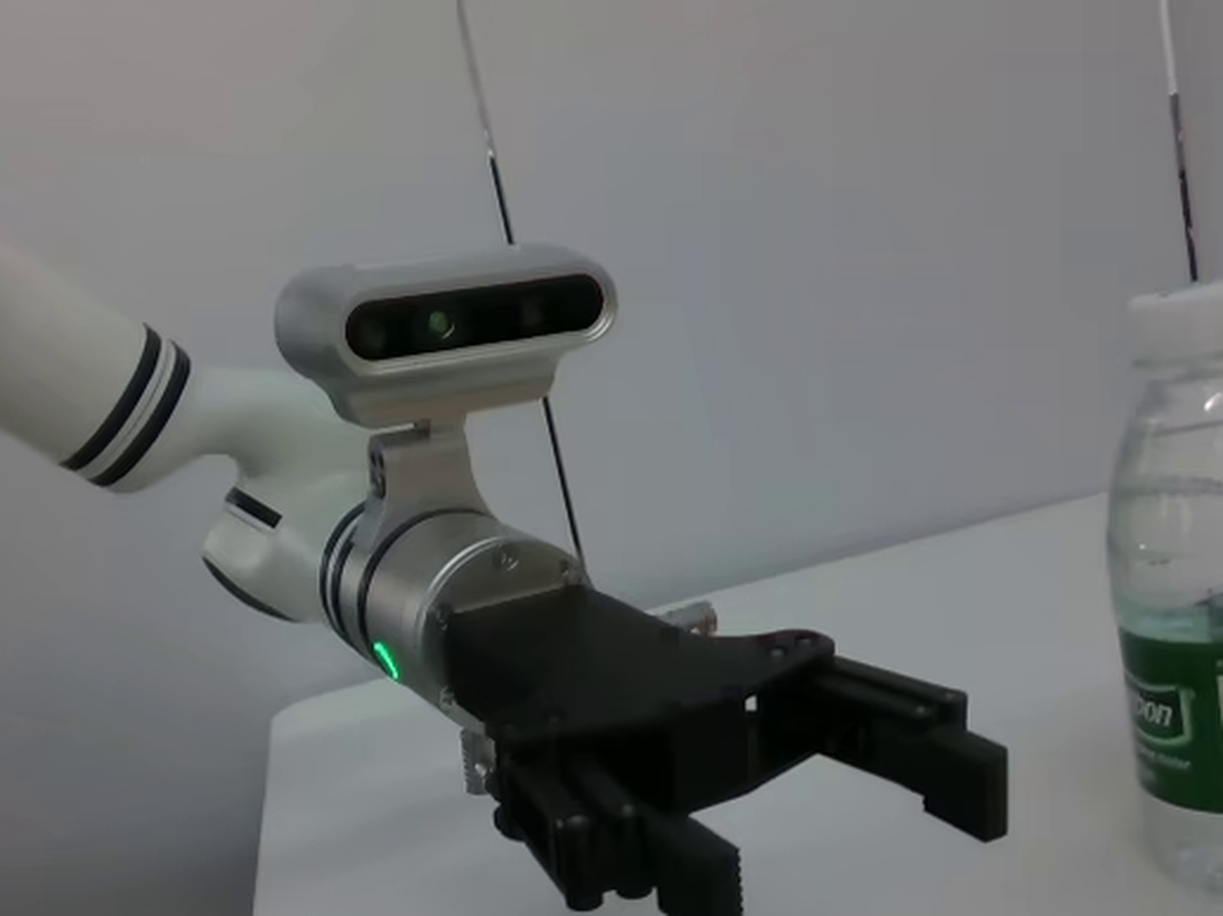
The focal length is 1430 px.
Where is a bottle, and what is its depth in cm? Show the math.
Pixel: (1205, 640)
Edge pixels: (1196, 285), (1196, 886)
Apparent span = 886 - 285 = 601 px
Physical span ~ 18.0 cm
Depth = focal length * physical span / apparent span = 1430 * 18.0 / 601 = 42.8 cm
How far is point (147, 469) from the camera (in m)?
0.522
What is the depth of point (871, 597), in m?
0.788
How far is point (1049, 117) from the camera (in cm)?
84.5
